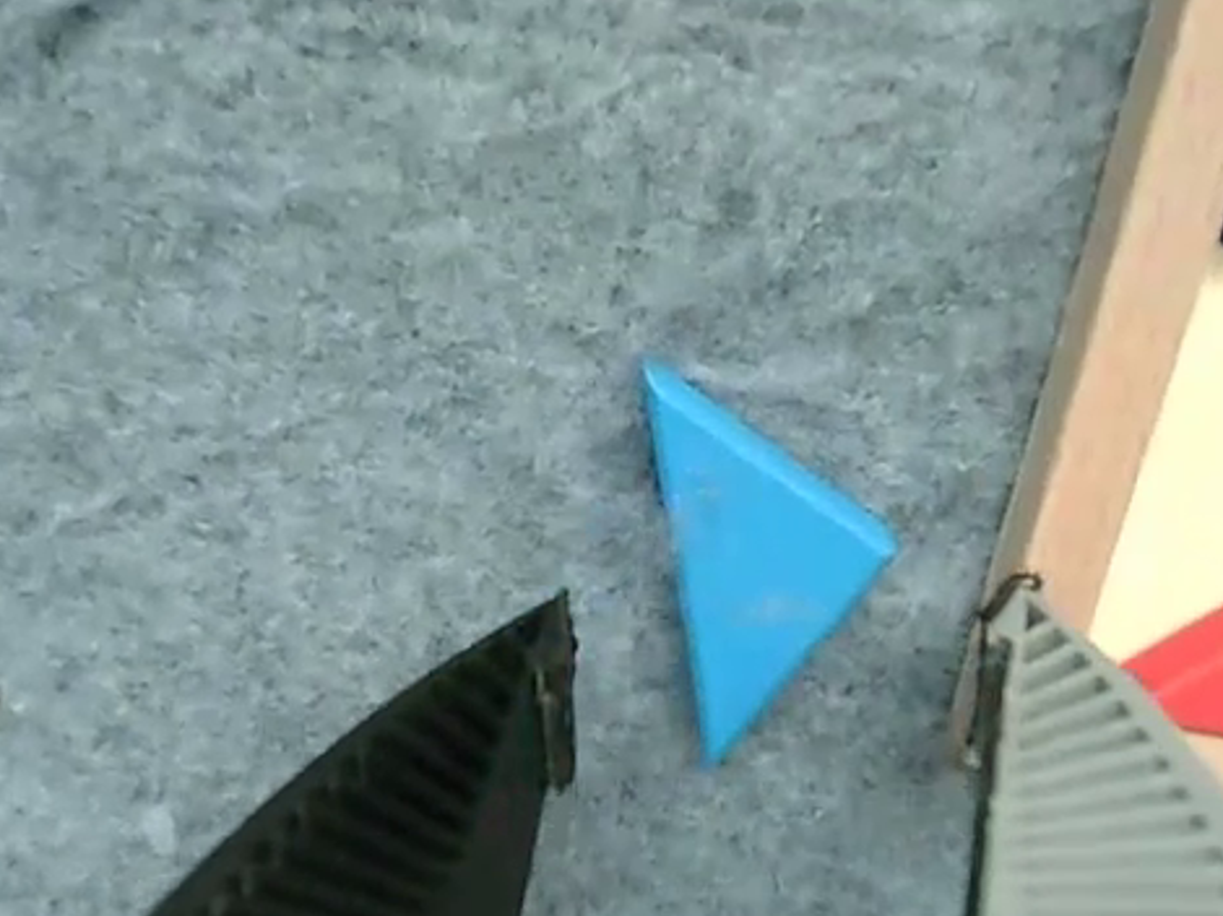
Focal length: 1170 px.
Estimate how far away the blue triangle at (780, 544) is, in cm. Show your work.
Physical size ~ 2.4 cm
Opposite edges: (675, 561), (886, 527)
Apparent size = sqrt((886 - 675)**2 + (561 - 527)**2) = 214 px
Distance = focal length * physical size / apparent size = 1170 * 2.4 / 214 = 13.1 cm
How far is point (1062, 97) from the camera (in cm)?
12.2
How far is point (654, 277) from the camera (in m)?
0.128
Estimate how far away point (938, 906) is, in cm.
14.9
